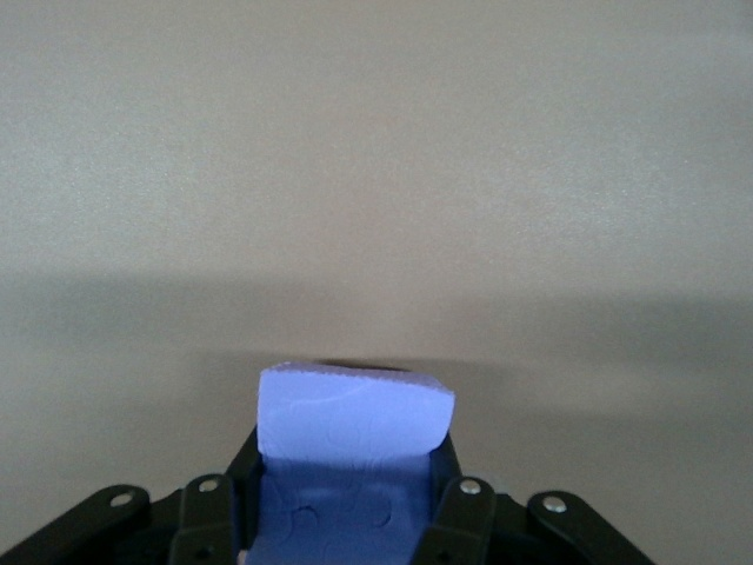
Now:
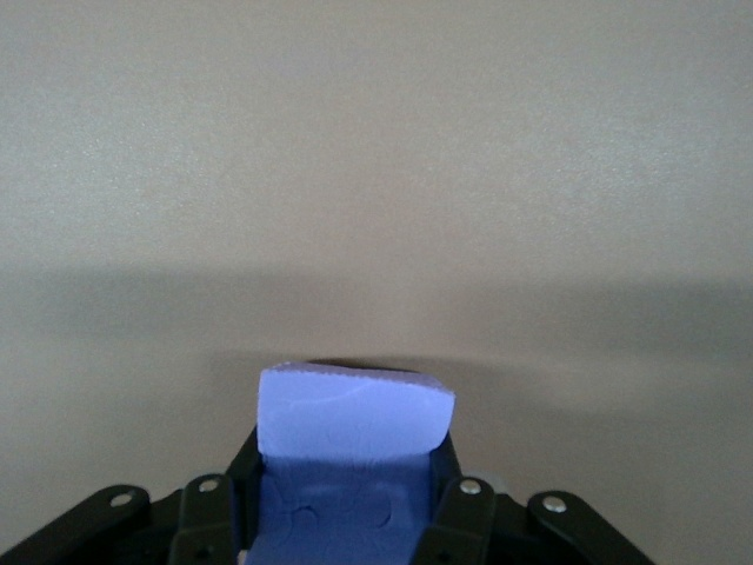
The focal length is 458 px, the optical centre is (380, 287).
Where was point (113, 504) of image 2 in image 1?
on the gripper
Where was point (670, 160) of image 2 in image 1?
[617, 227]
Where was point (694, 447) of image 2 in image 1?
[641, 491]
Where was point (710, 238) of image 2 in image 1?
[653, 298]
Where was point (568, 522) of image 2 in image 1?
on the gripper
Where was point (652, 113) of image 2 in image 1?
[601, 185]
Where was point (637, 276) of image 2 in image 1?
[588, 332]
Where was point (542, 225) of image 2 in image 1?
[501, 284]
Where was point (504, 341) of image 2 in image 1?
[465, 391]
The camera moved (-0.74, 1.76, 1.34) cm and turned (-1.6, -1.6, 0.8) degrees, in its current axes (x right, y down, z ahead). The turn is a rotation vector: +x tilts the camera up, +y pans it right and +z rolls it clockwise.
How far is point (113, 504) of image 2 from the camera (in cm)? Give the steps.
Match in image 1: it moves with the camera, so can't triangulate
Estimated depth ≈ 10.4 cm
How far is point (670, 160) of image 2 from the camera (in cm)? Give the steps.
Match in image 1: (617, 227)
Lens distortion: small
Without the rotation = (617, 227) rotated by (1.6, 1.6, -0.8) degrees = (634, 209)
Shift in y = 209 − 160 = 49 px
Pixels from centre = 209 − 287 = -78 px
Depth = (focal length × move down − pixels from centre × move ahead) ÷ shift = (458 × 1.76 − (-78) × 1.34) ÷ 49 = (806.08 − (-104.52)) ÷ 49 = 910.6 ÷ 49 = 18.6 cm
